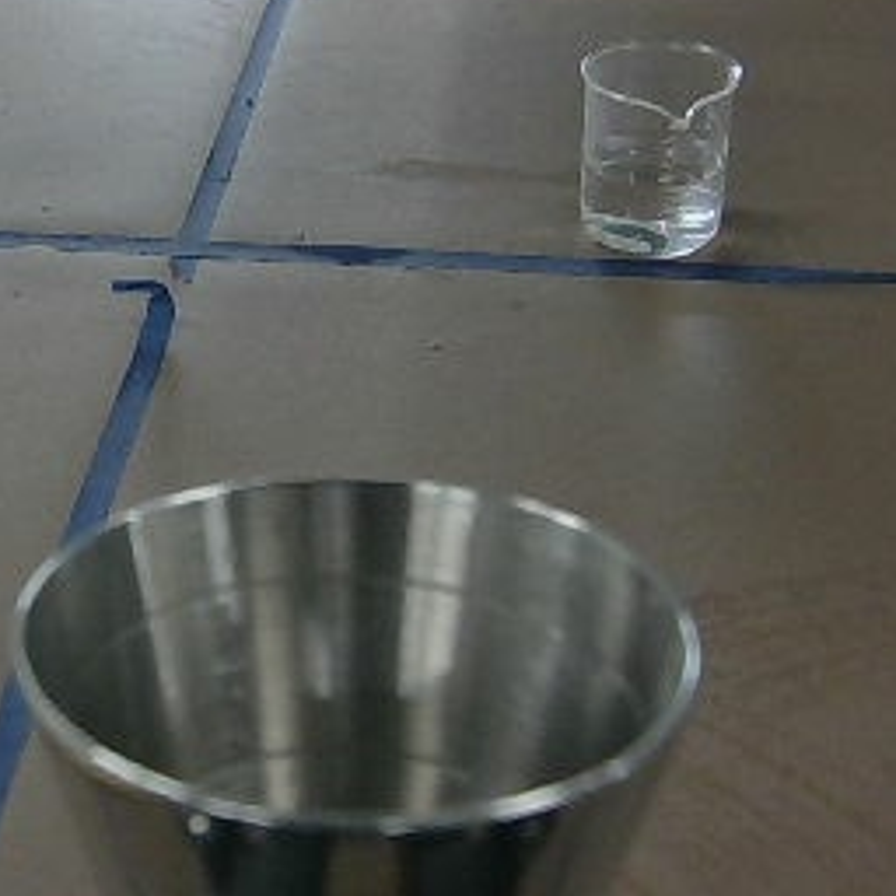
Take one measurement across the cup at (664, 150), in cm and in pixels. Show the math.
Real size ~ 4.5 cm
Edges: (582, 150), (726, 150)
Size in the image = 726 - 582 = 144 px
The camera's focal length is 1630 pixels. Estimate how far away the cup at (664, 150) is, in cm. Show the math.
Distance = focal length * real size / size in the image = 1630 * 4.5 / 144 = 50.9 cm
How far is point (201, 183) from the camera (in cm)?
60.0
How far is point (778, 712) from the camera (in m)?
0.375
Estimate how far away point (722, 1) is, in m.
0.704
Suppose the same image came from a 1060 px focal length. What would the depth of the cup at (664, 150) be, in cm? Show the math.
Distance = focal length * real size / size in the image = 1060 * 4.5 / 144 = 33.1 cm
